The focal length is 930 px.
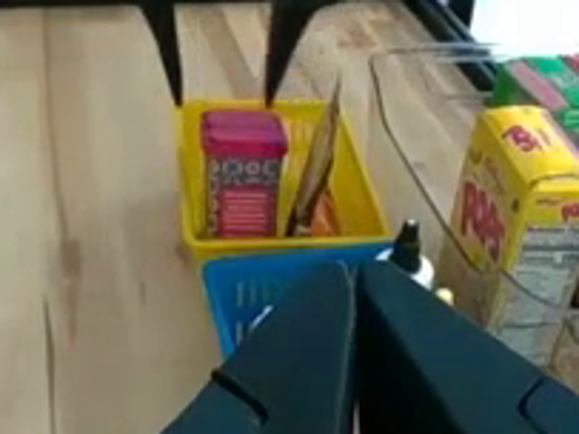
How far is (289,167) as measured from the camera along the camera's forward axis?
62.2cm

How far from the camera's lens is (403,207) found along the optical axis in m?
0.633

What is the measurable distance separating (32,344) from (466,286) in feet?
0.772

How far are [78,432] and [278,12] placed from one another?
0.749 feet

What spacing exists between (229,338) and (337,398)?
1.263 ft

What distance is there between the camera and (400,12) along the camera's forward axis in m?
0.889

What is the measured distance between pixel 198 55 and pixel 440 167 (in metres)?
0.234

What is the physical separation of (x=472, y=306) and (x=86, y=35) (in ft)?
1.453

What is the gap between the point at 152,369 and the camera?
1.622 ft

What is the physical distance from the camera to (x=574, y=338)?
1.569ft

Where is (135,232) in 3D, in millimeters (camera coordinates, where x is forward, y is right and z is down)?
(584, -96, 9)

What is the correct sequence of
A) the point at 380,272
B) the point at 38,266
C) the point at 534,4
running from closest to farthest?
1. the point at 380,272
2. the point at 38,266
3. the point at 534,4

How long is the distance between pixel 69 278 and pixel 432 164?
280 mm

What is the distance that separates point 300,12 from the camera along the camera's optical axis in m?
0.460

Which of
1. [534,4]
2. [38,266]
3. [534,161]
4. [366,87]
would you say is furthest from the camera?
[534,4]

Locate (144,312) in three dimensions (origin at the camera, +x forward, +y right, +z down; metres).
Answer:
(0.528, -0.082, 0.053)

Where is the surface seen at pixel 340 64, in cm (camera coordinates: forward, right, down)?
(79.1, 4.4, -13.1)

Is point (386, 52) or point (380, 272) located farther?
point (386, 52)

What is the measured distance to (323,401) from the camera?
73 millimetres

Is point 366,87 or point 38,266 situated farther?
point 366,87

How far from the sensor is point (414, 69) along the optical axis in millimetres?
800

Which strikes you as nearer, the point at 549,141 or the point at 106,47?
the point at 549,141

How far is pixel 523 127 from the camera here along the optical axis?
47.0 cm
